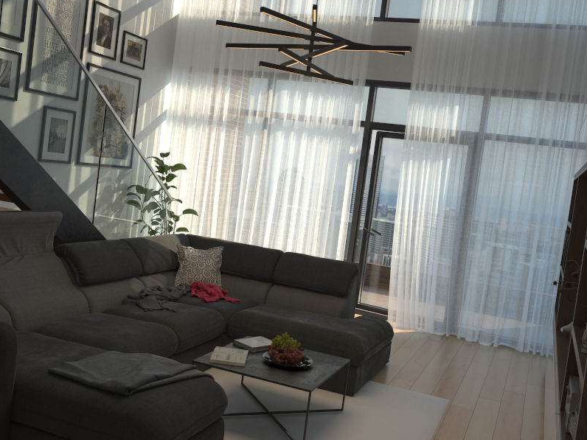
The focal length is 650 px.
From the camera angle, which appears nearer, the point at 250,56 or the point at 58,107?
the point at 58,107

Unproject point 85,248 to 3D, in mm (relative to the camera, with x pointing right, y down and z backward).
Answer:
(-1409, 189, -4470)

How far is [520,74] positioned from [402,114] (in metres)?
1.25

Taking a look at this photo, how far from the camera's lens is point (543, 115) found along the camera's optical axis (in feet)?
20.0

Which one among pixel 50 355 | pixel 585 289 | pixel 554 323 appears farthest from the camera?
pixel 554 323

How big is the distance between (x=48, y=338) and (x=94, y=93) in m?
1.98

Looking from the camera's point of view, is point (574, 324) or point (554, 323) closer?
point (574, 324)

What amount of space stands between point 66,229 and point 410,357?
2967mm

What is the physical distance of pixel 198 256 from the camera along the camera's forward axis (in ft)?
17.6

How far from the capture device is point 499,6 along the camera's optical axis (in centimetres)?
615

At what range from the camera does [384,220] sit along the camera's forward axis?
711 centimetres

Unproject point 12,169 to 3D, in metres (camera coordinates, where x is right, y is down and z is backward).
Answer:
(-1.74, -0.32, -4.06)

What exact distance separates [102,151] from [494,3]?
3975 millimetres

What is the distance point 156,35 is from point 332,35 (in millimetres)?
4024

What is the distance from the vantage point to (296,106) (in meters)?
6.94

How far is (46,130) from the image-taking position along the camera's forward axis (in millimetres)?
4341

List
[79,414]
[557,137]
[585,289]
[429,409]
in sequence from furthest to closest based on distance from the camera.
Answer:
[557,137] → [429,409] → [585,289] → [79,414]

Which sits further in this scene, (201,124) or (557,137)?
(201,124)

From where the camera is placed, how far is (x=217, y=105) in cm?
727

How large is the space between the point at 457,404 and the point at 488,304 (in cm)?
196

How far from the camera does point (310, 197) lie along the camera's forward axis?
704 centimetres

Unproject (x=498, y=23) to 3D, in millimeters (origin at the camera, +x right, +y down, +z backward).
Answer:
(1951, -1870, -6160)

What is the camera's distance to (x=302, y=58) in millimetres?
3537
